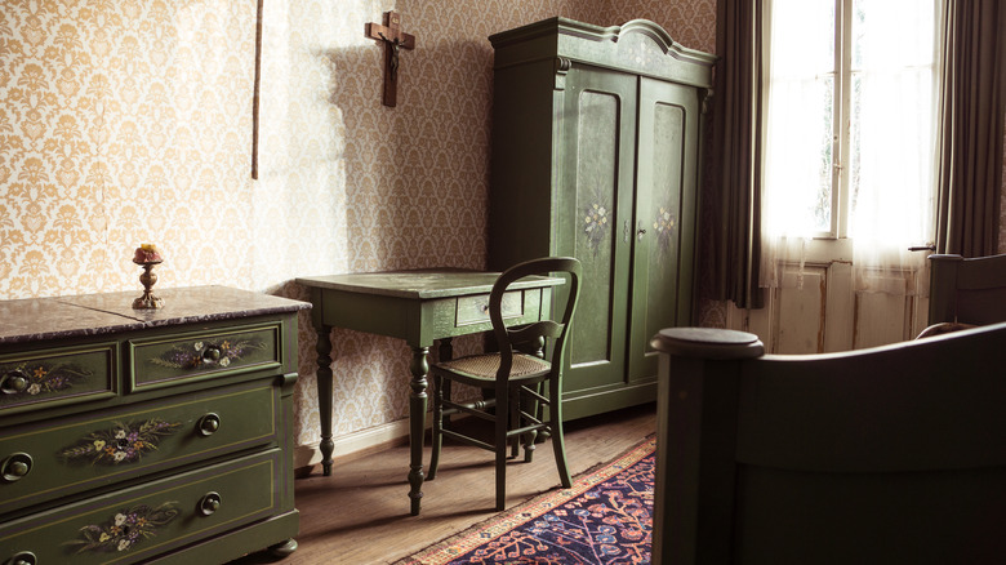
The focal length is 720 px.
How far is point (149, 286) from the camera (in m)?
2.070
